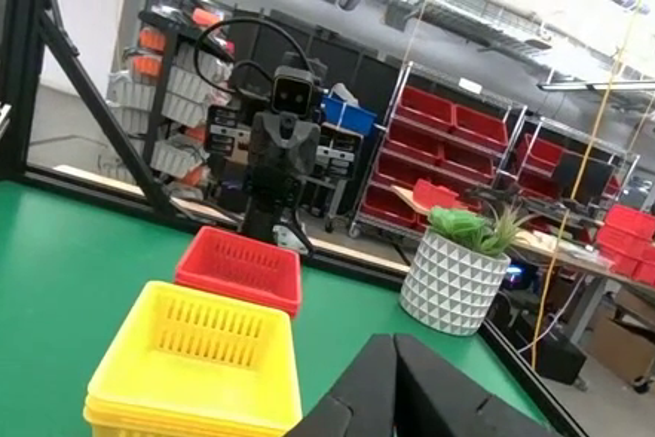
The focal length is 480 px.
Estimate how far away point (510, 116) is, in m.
4.225
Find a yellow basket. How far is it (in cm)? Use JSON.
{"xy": [195, 381], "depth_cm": 35.5}
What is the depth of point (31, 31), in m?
0.596
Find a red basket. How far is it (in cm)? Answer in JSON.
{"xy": [425, 109], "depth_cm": 381.2}
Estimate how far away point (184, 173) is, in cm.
264.1
